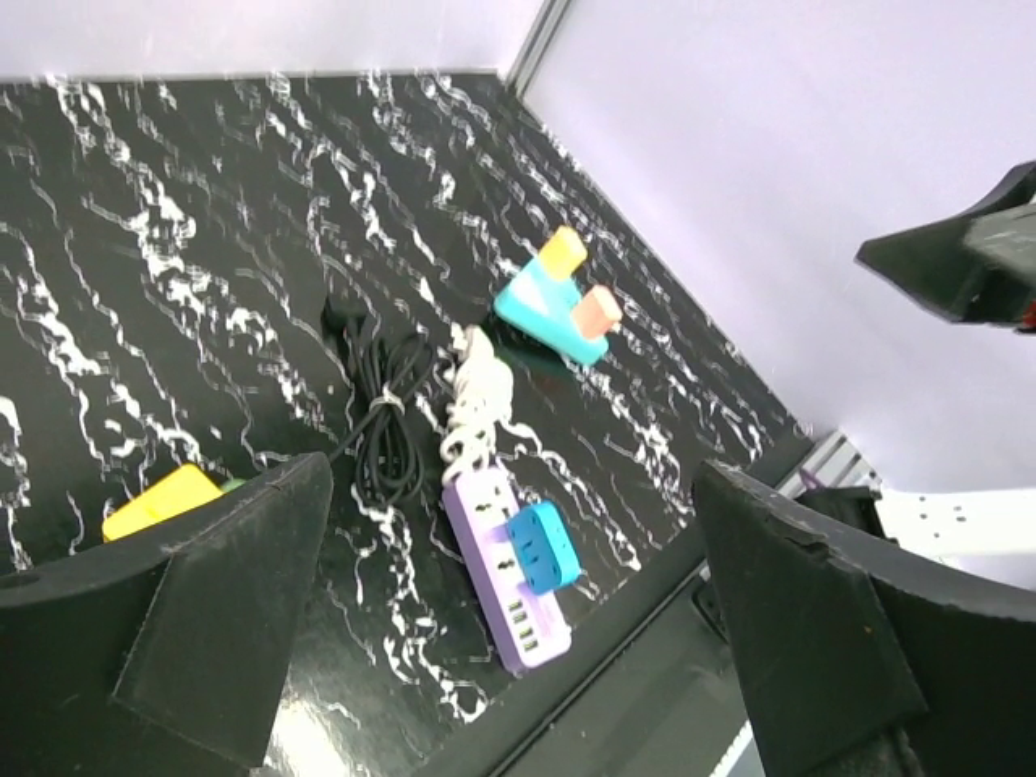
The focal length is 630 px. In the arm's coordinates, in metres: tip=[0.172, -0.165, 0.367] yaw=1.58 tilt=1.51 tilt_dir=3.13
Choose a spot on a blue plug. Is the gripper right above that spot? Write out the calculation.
Blue plug: pixel (538, 533)
Where the gripper would land: (281, 716)
Gap right in the image ≈ 0.150 m
Gap up in the image ≈ 0.129 m
Image right, in the arm's axes = (cos(yaw), sin(yaw)) = (cos(1.58), sin(1.58)) = (-0.009, 1.000)
Image up, in the arm's axes = (-sin(yaw), cos(yaw)) = (-1.000, -0.009)
Move = gap right × image right + gap up × image up = 0.150 × (-0.009, 1.000) + 0.129 × (-1.000, -0.009) = (-0.130, 0.149) m
Target = tip + move = (0.172, -0.165) + (-0.130, 0.149) = (0.042, -0.016) m
Distance to move = √((-0.130)² + 0.149²) = 0.198 m
Lined up (within 0.02 m)? 0.198 ≥ 0.02, so no
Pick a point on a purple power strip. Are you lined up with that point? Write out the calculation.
Purple power strip: pixel (530, 630)
Where the gripper would land: (281, 716)
Gap right in the image ≈ 0.167 m
Gap up in the image ≈ 0.070 m
Image right, in the arm's axes = (cos(yaw), sin(yaw)) = (cos(1.58), sin(1.58)) = (-0.009, 1.000)
Image up, in the arm's axes = (-sin(yaw), cos(yaw)) = (-1.000, -0.009)
Move = gap right × image right + gap up × image up = 0.167 × (-0.009, 1.000) + 0.070 × (-1.000, -0.009) = (-0.072, 0.166) m
Target = tip + move = (0.172, -0.165) + (-0.072, 0.166) = (0.100, 0.001) m
Distance to move = √((-0.072)² + 0.166²) = 0.181 m
Lined up (within 0.02 m)? 0.181 ≥ 0.02, so no
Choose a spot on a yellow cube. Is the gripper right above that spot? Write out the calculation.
Yellow cube: pixel (185, 489)
Where the gripper would land: (281, 716)
Gap right in the image ≈ -0.092 m
Gap up in the image ≈ 0.101 m
Image right, in the arm's axes = (cos(yaw), sin(yaw)) = (cos(1.58), sin(1.58)) = (-0.009, 1.000)
Image up, in the arm's axes = (-sin(yaw), cos(yaw)) = (-1.000, -0.009)
Move = gap right × image right + gap up × image up = -0.092 × (-0.009, 1.000) + 0.101 × (-1.000, -0.009) = (-0.100, -0.093) m
Target = tip + move = (0.172, -0.165) + (-0.100, -0.093) = (0.072, -0.258) m
Distance to move = √((-0.100)² + (-0.093)²) = 0.137 m
Lined up (within 0.02 m)? 0.137 ≥ 0.02, so no
